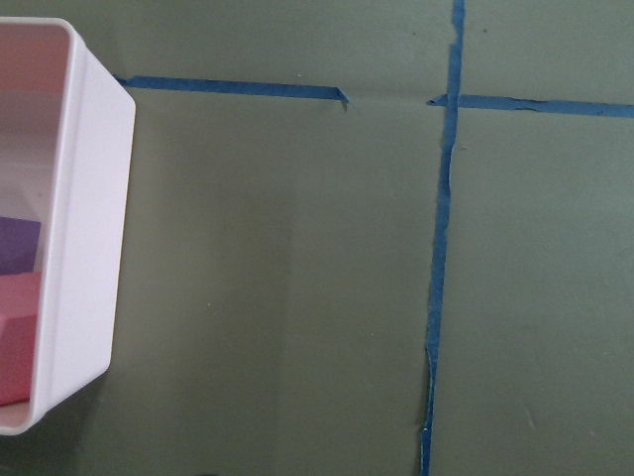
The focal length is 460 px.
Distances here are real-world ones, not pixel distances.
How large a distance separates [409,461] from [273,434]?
4.14 inches

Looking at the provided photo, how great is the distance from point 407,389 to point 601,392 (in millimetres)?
145

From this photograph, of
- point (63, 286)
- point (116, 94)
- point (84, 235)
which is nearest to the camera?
point (63, 286)

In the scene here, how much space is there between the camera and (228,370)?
35.8 cm

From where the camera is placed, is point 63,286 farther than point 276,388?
No

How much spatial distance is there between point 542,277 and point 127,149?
0.337 metres

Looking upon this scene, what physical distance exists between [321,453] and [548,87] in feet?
1.095

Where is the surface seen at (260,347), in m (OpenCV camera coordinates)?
(-0.046, 0.087, 0.358)

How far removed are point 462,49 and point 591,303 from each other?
0.725 feet

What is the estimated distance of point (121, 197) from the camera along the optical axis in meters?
0.357

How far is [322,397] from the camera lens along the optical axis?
353mm

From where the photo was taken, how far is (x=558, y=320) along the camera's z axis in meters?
0.347

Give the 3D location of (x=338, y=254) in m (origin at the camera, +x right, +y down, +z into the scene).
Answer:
(0.016, 0.014, 0.359)

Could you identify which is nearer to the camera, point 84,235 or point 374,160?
point 84,235

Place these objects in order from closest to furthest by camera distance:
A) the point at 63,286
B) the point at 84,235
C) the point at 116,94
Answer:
1. the point at 63,286
2. the point at 84,235
3. the point at 116,94

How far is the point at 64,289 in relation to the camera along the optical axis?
28.2 centimetres

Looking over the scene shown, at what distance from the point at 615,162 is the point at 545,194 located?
0.060m

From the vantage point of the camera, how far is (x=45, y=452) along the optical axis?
36.2 centimetres

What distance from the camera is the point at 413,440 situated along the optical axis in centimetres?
34.8

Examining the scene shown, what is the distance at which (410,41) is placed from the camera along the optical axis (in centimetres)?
36.5

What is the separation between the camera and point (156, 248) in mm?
366

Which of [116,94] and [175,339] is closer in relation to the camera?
[116,94]

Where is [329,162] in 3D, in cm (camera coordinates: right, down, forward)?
(0.9, -5.9, 36.3)
